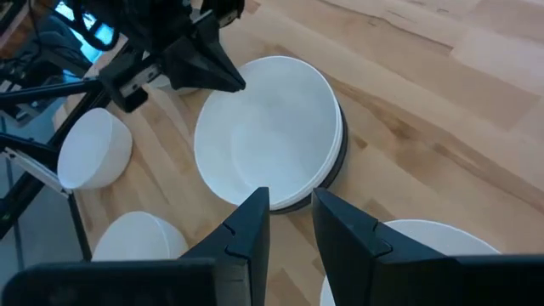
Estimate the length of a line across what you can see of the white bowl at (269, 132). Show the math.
True span ≈ 15.5 cm
Opposite edges: (213, 191), (325, 79)
Span in the image = √((325 − 213)² + (191 − 79)²) = 158 px
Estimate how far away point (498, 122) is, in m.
0.272
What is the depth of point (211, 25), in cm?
28.5
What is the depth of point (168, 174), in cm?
47.1
